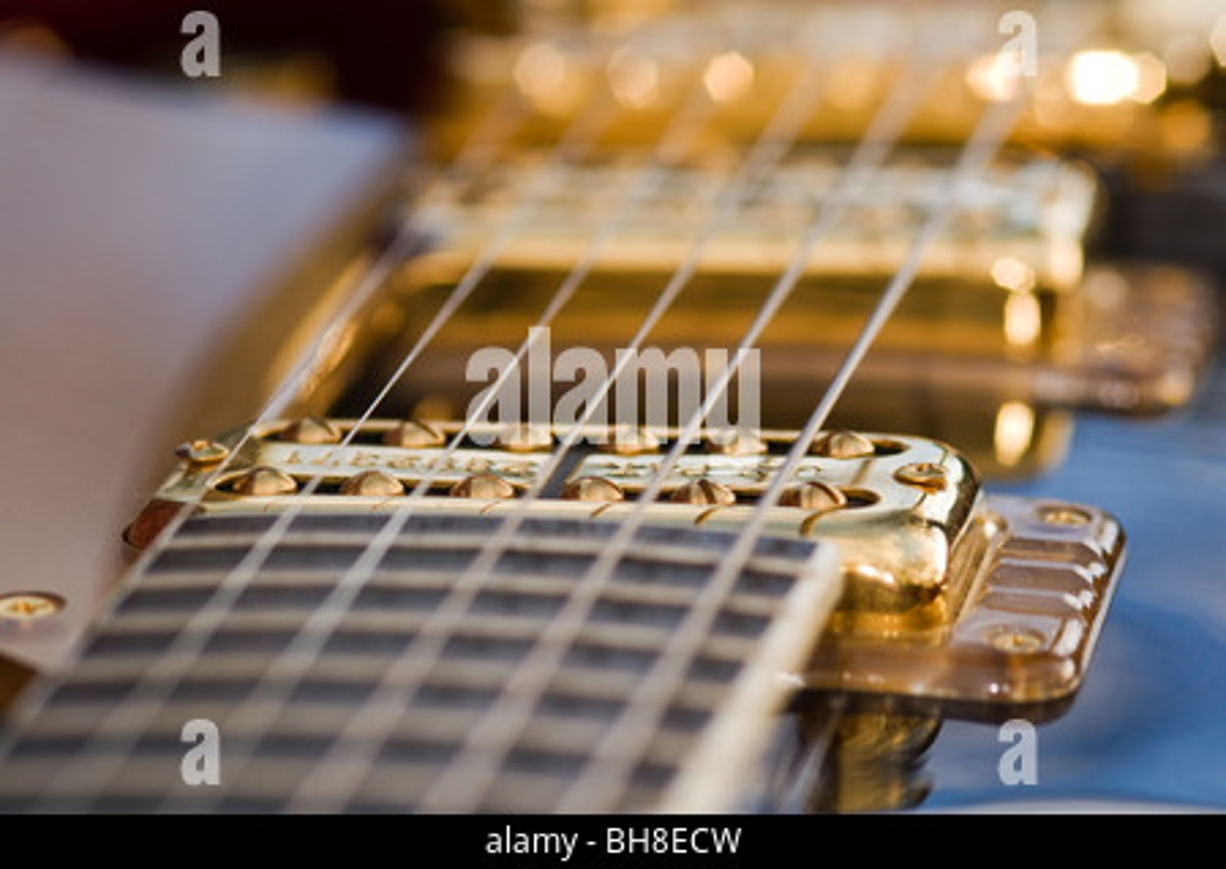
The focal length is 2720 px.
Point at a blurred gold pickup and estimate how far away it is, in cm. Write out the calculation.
Position in the image: (742, 232)
Endpoints: (407, 265), (1208, 330)
Size in pixels = sqrt((1208 - 407)^2 + (330 - 265)^2) = 804 px
Real size ≈ 8.5 cm
Distance = focal length * real size / size in pixels = 2720 * 8.5 / 804 = 28.8 cm
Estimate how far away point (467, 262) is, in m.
0.293
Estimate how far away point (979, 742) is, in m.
0.210
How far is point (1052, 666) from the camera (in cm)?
21.4
